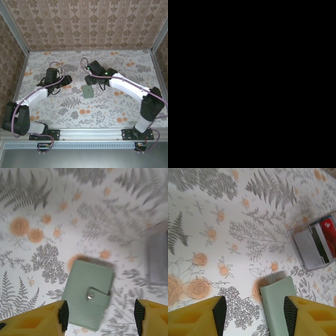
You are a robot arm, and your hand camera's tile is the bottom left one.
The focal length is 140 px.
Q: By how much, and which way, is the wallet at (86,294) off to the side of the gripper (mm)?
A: 23mm left, more or less.
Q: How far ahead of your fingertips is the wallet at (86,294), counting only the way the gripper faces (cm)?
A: About 11.5cm.
